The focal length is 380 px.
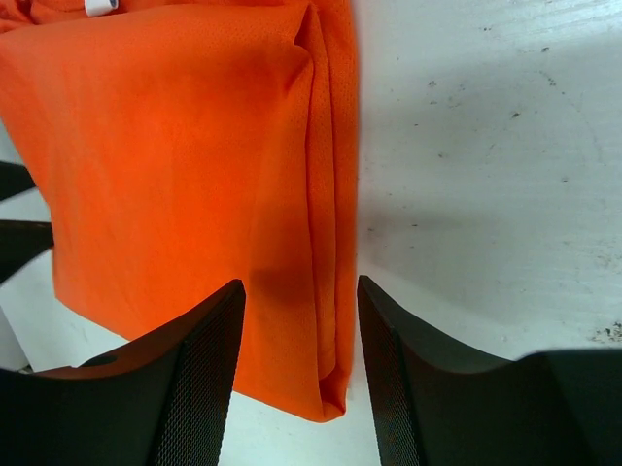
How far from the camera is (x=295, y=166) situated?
0.443 ft

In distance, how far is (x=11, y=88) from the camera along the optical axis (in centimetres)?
21.8

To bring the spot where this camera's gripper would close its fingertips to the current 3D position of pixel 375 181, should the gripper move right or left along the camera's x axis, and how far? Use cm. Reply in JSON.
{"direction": "right", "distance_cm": 2.9}

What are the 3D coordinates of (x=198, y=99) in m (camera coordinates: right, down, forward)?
(-0.045, -0.054, 0.149)

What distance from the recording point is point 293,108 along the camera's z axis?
0.430ft

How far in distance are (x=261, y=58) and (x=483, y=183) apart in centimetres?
8.5

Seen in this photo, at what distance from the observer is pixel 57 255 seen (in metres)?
0.267

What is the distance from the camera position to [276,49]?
0.410ft

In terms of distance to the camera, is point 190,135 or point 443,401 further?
point 190,135

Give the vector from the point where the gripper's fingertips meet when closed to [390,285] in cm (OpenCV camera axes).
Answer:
(3.7, 0.1, 1.1)

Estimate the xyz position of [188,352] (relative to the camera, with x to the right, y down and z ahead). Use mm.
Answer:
(-28, 26, 86)

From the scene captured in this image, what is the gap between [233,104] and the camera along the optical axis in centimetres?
14.4

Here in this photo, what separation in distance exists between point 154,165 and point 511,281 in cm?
15.6

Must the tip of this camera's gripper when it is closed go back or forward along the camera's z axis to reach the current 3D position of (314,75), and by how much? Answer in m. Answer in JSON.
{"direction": "back", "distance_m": 0.020}

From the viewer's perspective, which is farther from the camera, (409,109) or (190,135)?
(190,135)

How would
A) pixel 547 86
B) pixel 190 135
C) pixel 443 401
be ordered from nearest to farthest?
pixel 443 401 → pixel 547 86 → pixel 190 135

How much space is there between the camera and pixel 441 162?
0.130 meters

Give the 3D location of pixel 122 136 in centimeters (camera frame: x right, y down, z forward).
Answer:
(-9.0, -4.7, 17.9)

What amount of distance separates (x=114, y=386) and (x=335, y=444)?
201 mm

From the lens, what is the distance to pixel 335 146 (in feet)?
0.455

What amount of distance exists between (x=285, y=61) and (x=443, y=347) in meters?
0.101

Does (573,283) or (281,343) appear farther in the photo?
(281,343)

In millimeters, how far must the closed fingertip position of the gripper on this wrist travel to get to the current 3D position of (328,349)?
36

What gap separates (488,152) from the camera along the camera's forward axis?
0.395ft

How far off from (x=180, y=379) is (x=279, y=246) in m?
0.072

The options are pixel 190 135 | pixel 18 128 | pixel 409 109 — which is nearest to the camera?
pixel 409 109

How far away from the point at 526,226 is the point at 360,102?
7.0 centimetres
